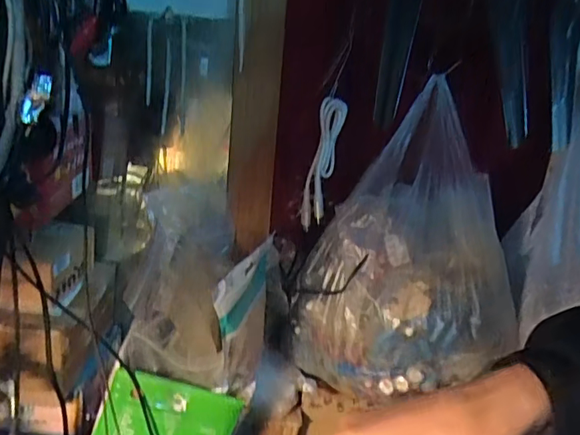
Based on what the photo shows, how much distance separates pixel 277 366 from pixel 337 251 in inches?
6.93

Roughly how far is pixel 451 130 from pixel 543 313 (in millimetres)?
205

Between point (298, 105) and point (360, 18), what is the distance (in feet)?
0.46

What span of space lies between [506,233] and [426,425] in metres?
0.37

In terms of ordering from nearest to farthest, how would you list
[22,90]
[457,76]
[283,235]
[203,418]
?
1. [22,90]
2. [203,418]
3. [457,76]
4. [283,235]

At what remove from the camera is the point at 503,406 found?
293mm

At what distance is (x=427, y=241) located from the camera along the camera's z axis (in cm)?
51.6

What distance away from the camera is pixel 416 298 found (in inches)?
19.42

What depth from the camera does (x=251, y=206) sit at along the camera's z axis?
69.3 centimetres

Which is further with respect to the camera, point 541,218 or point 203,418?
point 541,218

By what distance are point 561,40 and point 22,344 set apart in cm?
58.8

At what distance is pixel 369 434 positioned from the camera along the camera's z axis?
0.30m

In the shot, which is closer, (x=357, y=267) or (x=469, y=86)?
(x=357, y=267)

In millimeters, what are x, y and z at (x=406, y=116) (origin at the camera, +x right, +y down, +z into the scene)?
(123, -107, 554)

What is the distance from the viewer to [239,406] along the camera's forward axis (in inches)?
19.37

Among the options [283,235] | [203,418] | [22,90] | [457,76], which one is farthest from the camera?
[283,235]

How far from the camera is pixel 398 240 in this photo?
0.52 m

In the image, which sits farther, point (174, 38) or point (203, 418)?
point (174, 38)

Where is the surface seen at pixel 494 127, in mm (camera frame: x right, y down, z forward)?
(239, -105, 610)

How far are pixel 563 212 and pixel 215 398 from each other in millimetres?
399

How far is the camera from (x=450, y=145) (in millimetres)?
537

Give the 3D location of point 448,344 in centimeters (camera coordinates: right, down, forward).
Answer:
(14.9, 11.9, 48.9)

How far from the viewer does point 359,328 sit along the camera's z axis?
50.4cm
